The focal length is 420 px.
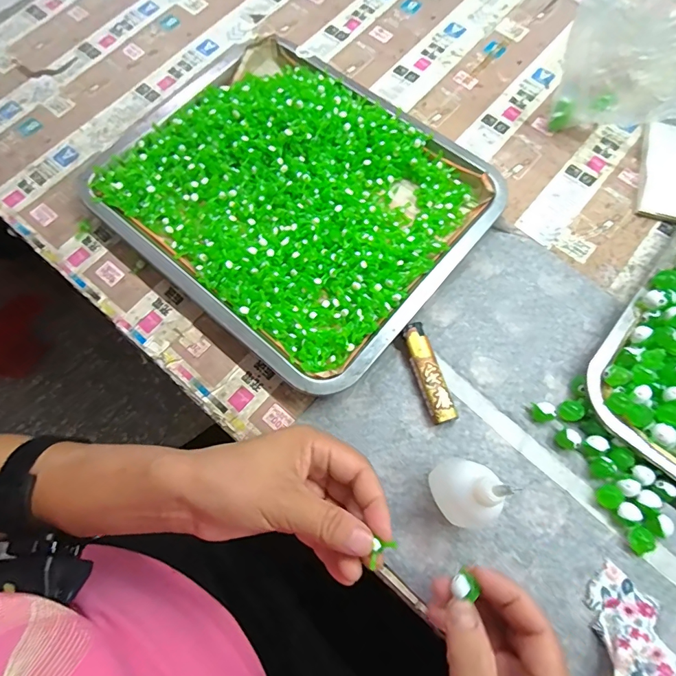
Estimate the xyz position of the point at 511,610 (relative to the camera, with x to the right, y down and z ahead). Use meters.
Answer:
(0.095, 0.150, 0.231)

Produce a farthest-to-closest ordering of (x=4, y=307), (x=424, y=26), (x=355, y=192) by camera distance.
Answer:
(x=4, y=307) → (x=424, y=26) → (x=355, y=192)

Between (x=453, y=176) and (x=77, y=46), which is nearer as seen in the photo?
(x=453, y=176)

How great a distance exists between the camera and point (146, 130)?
39.5cm

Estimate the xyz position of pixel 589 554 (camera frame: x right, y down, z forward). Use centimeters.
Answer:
(17.5, 15.1, 29.2)

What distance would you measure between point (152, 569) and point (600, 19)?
0.548 m

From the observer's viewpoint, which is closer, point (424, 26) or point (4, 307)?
point (424, 26)

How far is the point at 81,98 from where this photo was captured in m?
0.438

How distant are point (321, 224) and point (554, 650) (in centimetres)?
32.0

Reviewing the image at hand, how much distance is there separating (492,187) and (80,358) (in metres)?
1.059

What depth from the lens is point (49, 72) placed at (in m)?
0.455

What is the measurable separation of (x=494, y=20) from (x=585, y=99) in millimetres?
155

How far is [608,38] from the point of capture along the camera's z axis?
337 mm

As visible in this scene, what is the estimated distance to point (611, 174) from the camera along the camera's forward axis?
0.394 meters

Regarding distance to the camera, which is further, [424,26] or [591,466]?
[424,26]

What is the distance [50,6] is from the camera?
0.492 m

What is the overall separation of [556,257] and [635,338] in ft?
0.300

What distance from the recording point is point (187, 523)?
25.0 cm

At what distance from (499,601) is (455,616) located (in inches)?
1.10

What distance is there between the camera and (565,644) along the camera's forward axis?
275 mm

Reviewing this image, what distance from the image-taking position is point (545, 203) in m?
0.385

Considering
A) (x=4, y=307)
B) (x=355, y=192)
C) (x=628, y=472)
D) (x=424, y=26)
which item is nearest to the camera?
(x=628, y=472)

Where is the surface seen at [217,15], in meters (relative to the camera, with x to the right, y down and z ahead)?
(-0.135, -0.362, 0.471)
